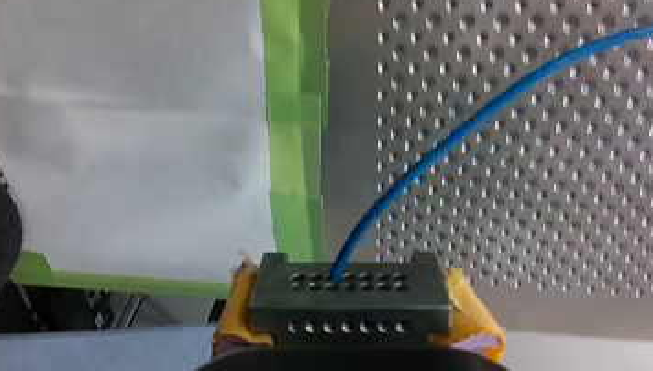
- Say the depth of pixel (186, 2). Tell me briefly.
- Looking through the camera, pixel (186, 2) is about 0.359 meters away.
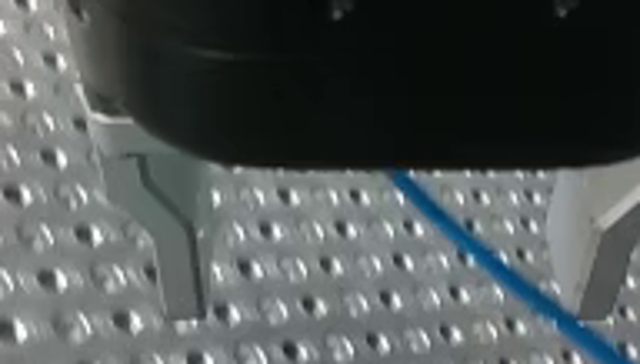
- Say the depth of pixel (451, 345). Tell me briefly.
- Looking through the camera, pixel (451, 345) is about 0.287 meters away.
